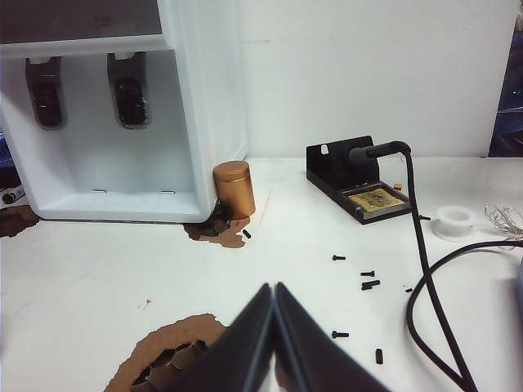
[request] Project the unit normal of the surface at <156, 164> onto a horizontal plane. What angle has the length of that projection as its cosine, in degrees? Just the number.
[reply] 13
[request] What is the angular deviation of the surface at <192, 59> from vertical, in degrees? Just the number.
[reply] 0
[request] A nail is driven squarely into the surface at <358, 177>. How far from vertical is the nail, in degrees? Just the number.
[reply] 84
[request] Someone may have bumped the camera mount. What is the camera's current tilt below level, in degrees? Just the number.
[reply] 27
